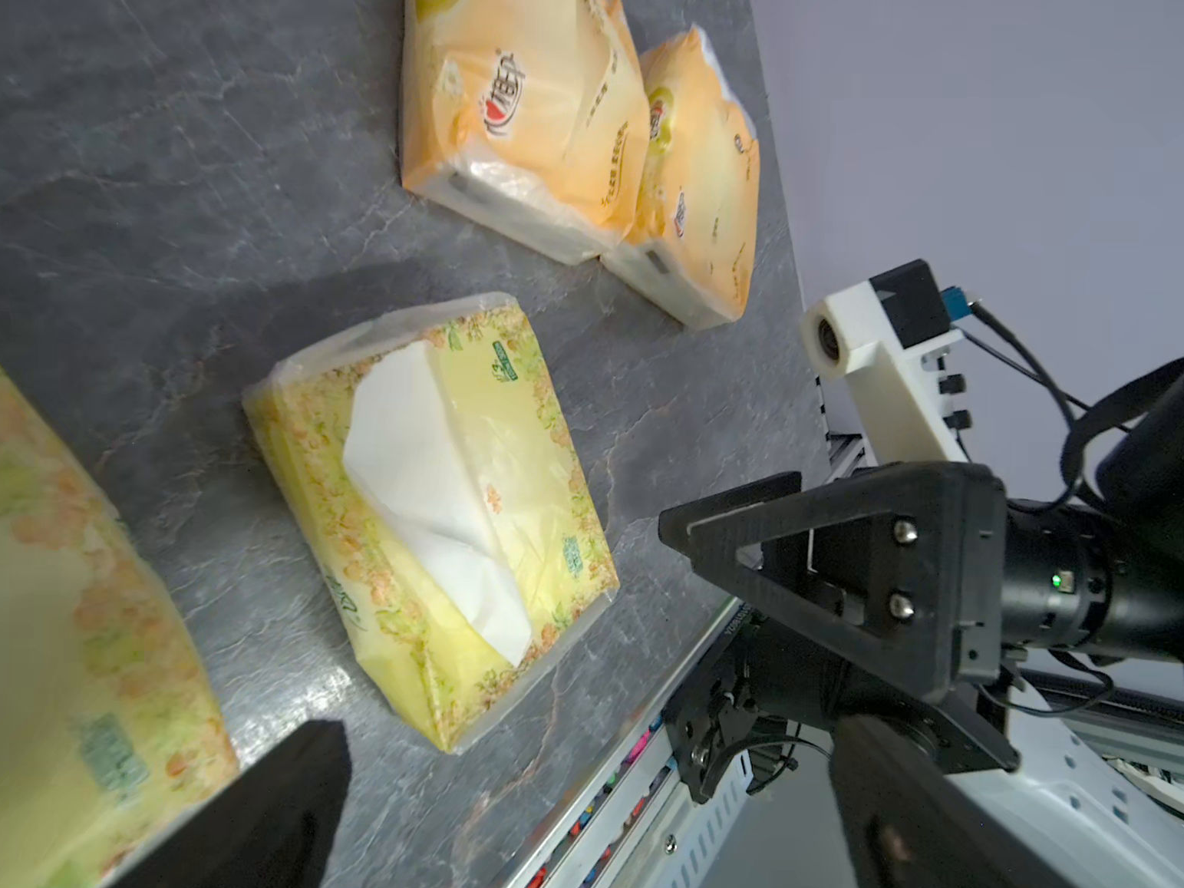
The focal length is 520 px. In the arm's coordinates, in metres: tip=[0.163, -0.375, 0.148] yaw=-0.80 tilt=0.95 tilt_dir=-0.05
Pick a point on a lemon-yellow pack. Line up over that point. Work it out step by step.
Lemon-yellow pack: pixel (684, 257)
Going straight down, the gripper lands at: (321, 638)
Gap right in the image ≈ 0.155 m
Gap up in the image ≈ 0.168 m
Image right, in the arm's axes = (cos(yaw), sin(yaw)) = (cos(-0.80), sin(-0.80)) = (0.697, -0.717)
Image up, in the arm's axes = (-sin(yaw), cos(yaw)) = (0.717, 0.697)
Move = gap right × image right + gap up × image up = 0.155 × (0.697, -0.717) + 0.168 × (0.717, 0.697) = (0.228, 0.006) m
Goal = tip + move = (0.163, -0.375) + (0.228, 0.006) = (0.391, -0.369) m
Length of the move = √(0.228² + 0.006²) = 0.228 m
Lined up before the move (within 0.02 m)? 0.228 ≥ 0.02, so no
